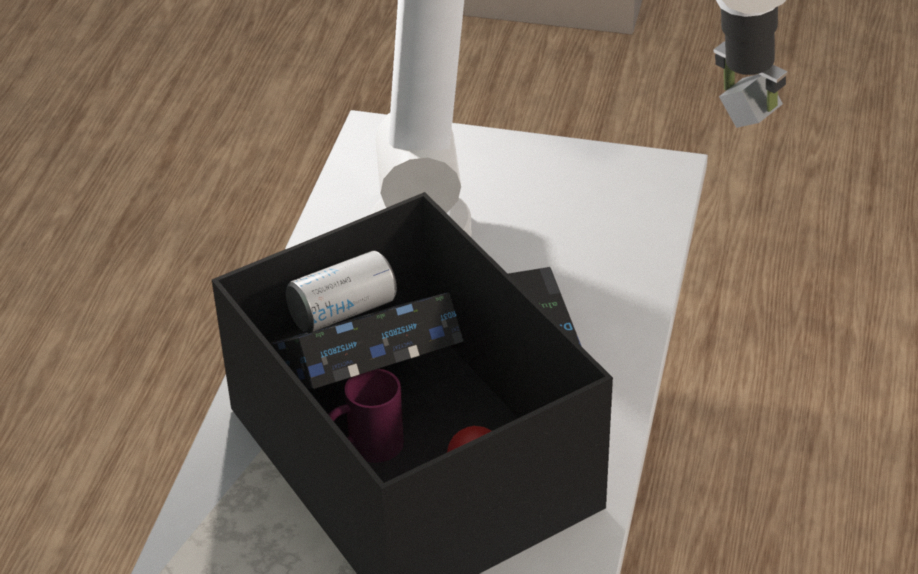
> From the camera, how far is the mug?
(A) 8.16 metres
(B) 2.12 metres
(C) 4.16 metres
(B)
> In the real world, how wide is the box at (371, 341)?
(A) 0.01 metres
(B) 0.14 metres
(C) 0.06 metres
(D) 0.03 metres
(C)
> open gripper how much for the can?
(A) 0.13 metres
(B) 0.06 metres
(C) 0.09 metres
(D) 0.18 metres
(B)
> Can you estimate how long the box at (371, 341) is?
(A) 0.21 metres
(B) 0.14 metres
(A)
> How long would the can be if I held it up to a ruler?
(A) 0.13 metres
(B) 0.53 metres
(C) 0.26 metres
(A)
